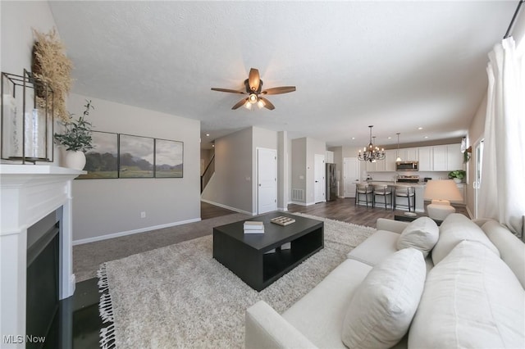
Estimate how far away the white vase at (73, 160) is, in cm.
171.0
